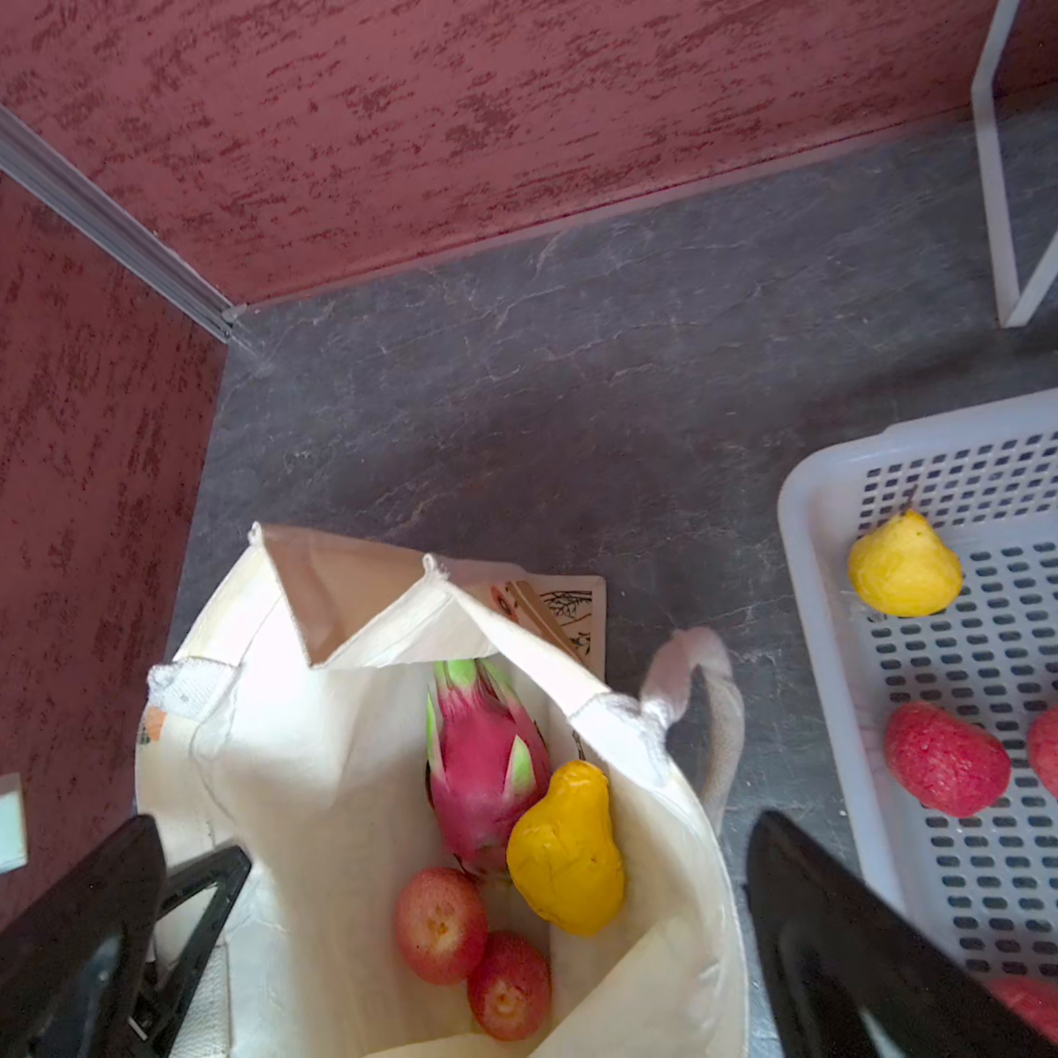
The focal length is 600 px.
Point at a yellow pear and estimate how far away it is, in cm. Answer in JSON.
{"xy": [567, 853], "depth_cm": 34.0}
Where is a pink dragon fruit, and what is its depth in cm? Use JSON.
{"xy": [480, 761], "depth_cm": 38.6}
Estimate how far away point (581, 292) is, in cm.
57.0
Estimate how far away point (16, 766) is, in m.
0.571
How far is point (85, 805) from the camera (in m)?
0.628
